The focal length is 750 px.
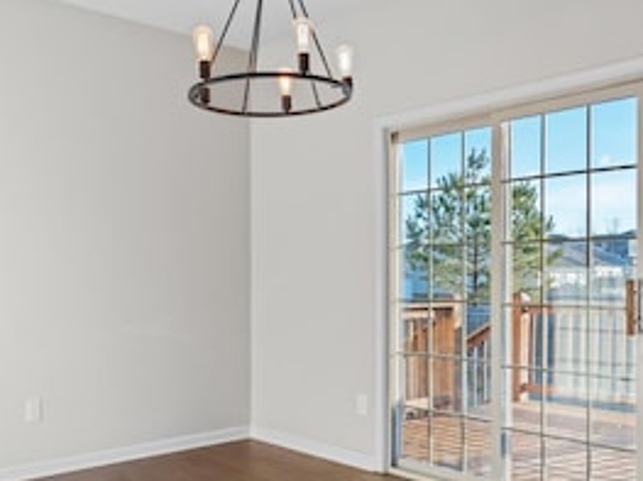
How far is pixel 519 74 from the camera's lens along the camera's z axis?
398 cm

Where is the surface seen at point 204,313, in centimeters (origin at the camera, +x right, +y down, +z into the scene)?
(-84, 53, 528)

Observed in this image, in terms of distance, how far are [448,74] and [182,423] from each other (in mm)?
2881

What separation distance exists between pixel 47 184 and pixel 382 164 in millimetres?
2062

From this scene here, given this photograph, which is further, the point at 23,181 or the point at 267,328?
the point at 267,328

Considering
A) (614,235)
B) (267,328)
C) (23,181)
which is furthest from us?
(267,328)

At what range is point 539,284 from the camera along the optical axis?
3917mm

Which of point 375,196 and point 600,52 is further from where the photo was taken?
point 375,196

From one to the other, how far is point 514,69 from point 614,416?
1811 mm

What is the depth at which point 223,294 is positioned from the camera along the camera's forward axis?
5408 millimetres

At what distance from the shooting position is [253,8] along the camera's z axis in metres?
4.90

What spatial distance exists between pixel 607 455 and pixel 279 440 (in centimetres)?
236

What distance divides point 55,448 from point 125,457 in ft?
1.62

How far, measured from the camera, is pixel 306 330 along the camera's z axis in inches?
202

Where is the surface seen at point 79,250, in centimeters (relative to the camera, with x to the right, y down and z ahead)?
(-154, 7, 469)

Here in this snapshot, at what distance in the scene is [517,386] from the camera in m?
3.99

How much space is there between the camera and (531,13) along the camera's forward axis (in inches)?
155

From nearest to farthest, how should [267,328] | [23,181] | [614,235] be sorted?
1. [614,235]
2. [23,181]
3. [267,328]

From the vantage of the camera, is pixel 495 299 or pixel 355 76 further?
pixel 355 76

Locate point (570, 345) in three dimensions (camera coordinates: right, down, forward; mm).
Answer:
(1230, 530, 3770)

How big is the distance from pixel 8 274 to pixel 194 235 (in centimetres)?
134

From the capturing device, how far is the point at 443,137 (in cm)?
448

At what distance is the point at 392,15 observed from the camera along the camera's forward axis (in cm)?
467
